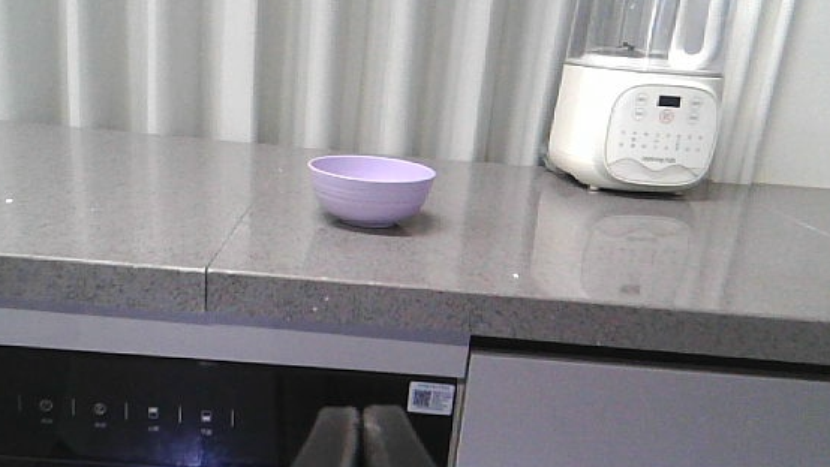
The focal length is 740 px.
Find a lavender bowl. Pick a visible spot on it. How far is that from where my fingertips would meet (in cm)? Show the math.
Where the fingertips would meet: at (364, 461), depth ≈ 12.0 cm
Lavender bowl: at (369, 190), depth ≈ 72.2 cm
Ahead = object depth - fingertip depth = 72.2 - 12.0 = 60.2 cm
Right of the fingertips ≈ 0.5 cm
Down from the fingertips ≈ -11.4 cm
Distance = √(ahead² + right² + down²) = √(60.2² + 0.5² + (-11.4)²) = 61.3 cm
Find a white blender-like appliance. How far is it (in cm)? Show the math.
Position in the image: (641, 81)
Opposite edges: (568, 52), (721, 71)
Size in the image = √((721 - 568)² + (71 - 52)²) = 154 px
True size ≈ 21.4 cm
Distance = focal length · true size / size in the image = 740 · 21.4 / 154 = 102.8 cm
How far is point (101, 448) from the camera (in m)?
0.683
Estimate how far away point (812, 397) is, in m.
0.654
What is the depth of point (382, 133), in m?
1.228
